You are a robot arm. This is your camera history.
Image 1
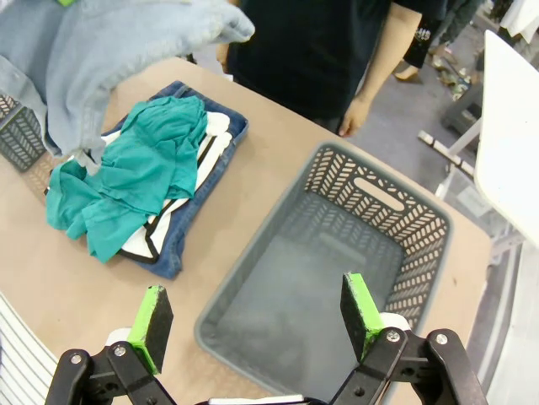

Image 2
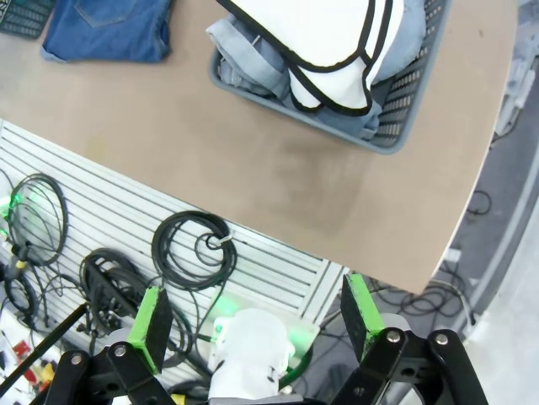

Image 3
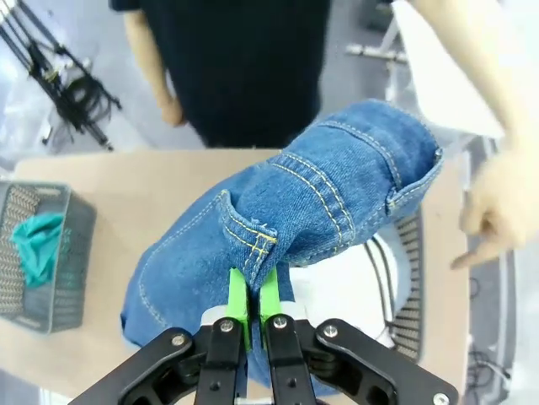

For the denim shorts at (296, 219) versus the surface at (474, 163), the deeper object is the surface at (474, 163).
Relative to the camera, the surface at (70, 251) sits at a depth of 52.0 centimetres.
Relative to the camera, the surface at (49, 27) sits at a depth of 197.0 centimetres.
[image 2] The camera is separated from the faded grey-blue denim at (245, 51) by 27.3 centimetres.
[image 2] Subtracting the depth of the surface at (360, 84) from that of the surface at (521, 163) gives 89.7 centimetres.
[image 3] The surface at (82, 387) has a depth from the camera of 51.5 centimetres.
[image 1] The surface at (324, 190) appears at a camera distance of 48.4 centimetres.
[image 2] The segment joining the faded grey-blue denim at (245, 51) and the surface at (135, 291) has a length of 56.8 centimetres.
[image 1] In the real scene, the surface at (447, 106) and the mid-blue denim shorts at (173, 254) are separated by 234.0 centimetres, point to point.
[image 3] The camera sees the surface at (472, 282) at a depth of 139.9 centimetres.
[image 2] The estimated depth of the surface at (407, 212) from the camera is 43.0 centimetres.
